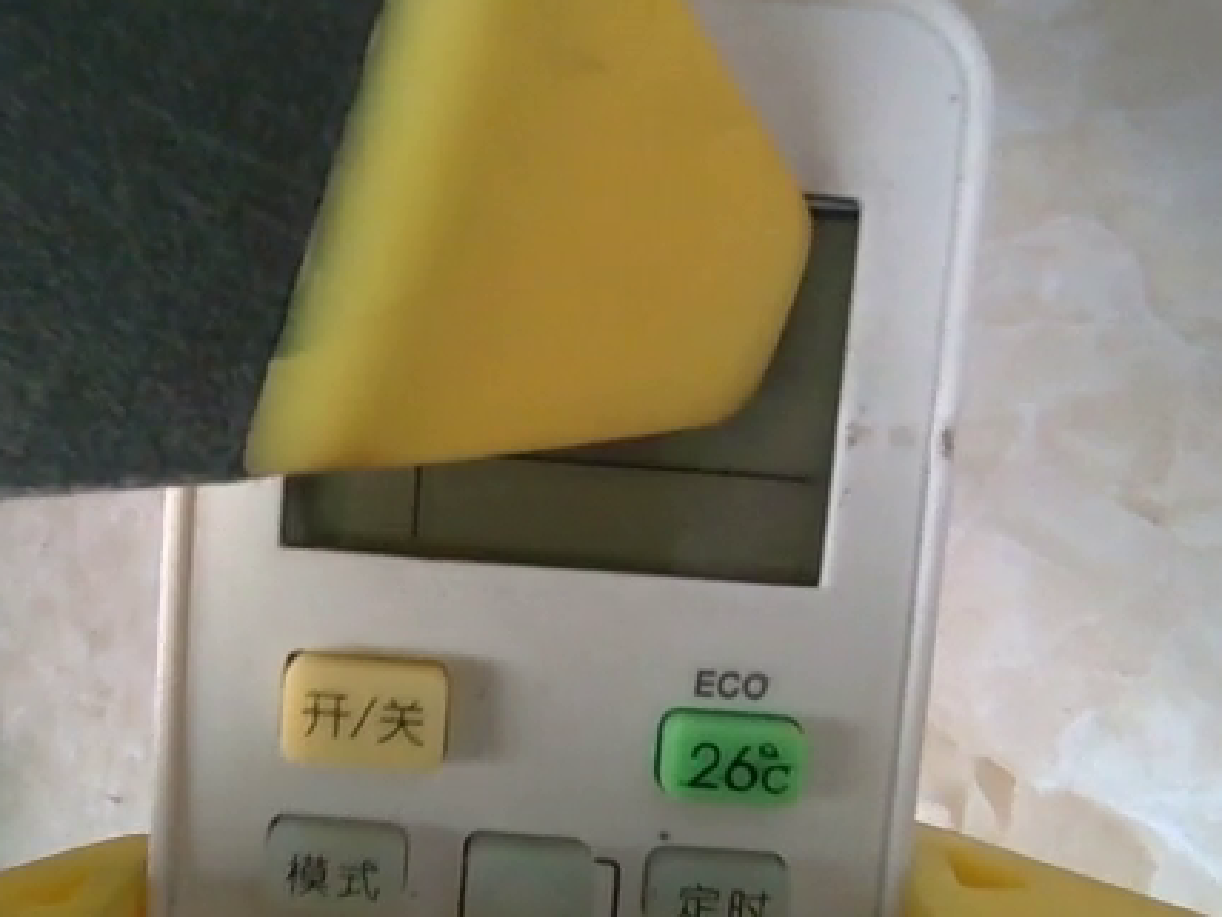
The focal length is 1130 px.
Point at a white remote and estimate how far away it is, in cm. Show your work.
Location: (541, 741)
Edges: (173, 500), (933, 584)
Size in the image = sqrt((933 - 173)^2 + (584 - 500)^2) = 765 px
Real size: about 5.3 cm
Distance from the camera = focal length * real size / size in the image = 1130 * 5.3 / 765 = 7.8 cm
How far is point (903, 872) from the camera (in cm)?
7.9
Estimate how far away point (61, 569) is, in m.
0.433
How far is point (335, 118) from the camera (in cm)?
5.1
